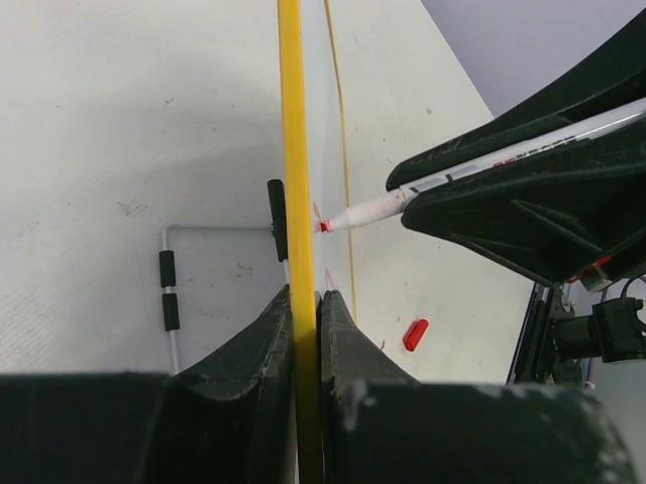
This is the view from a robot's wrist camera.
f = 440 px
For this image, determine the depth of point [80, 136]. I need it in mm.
About 307 mm.
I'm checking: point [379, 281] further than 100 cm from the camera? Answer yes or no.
No.
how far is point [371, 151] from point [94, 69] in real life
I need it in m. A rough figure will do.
About 0.30 m.
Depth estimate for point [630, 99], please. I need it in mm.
About 154 mm.
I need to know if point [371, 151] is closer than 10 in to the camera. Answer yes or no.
No.
